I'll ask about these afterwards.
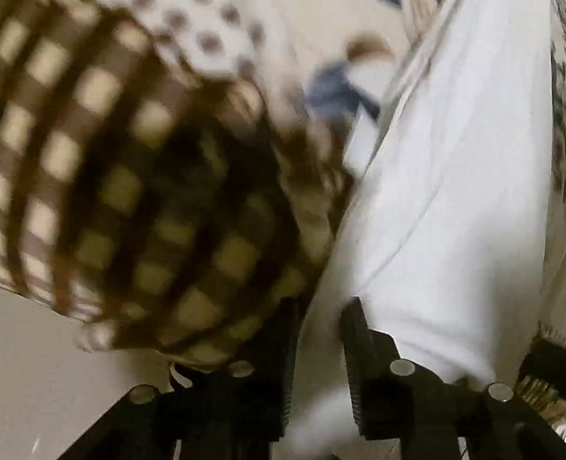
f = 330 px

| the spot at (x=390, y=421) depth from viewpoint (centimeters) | 7.0 |
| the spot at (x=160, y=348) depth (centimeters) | 15.5 |
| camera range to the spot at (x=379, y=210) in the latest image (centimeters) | 13.8 |
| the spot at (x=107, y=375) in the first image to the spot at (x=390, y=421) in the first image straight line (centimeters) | 69.2 |
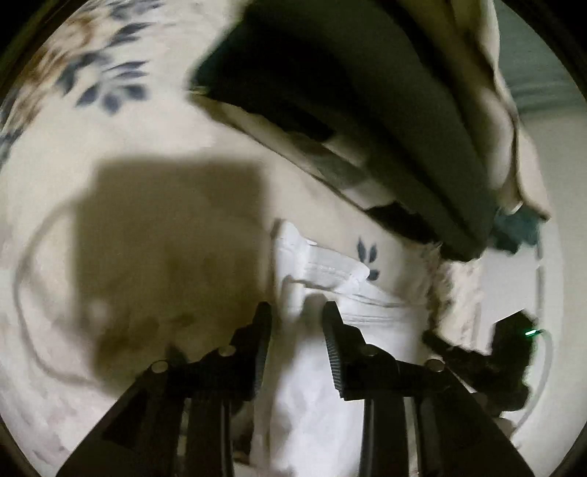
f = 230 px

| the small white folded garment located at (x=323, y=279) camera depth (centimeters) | 14.5 |
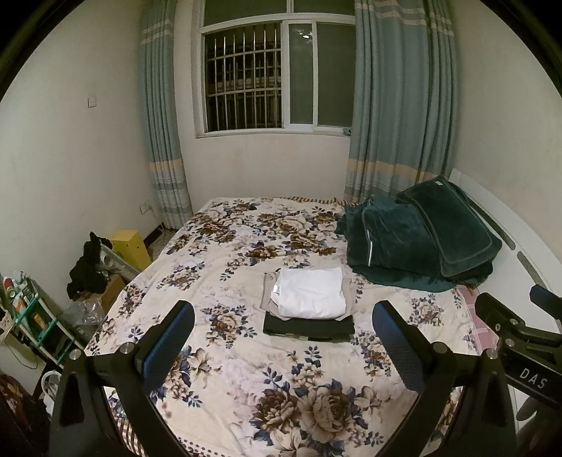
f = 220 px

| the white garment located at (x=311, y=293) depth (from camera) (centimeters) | 76.4 |
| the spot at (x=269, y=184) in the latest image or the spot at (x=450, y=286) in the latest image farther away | spot at (x=269, y=184) in the latest image |
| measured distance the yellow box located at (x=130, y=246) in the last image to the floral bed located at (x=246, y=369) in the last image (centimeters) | 170.6 |
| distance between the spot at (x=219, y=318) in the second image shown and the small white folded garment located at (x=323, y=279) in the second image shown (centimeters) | 7.0 |
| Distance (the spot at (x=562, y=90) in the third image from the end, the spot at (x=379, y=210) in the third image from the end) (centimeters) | 35.3 |
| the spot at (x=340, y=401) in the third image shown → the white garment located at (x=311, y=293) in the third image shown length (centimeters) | 43.5 |
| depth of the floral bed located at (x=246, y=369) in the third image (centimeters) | 72.0 |
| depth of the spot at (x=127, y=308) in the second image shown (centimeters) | 7.8 |
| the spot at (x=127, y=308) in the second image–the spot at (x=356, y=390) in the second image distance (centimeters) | 9.7 |
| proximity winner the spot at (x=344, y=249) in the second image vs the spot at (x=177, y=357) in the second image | spot at (x=177, y=357) in the second image |
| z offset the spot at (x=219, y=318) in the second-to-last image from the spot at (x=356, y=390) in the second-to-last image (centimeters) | 4.5 |
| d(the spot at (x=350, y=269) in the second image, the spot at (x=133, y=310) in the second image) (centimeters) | 13.5 |
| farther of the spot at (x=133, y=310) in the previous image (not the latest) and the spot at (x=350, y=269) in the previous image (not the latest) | spot at (x=350, y=269) in the previous image (not the latest) |
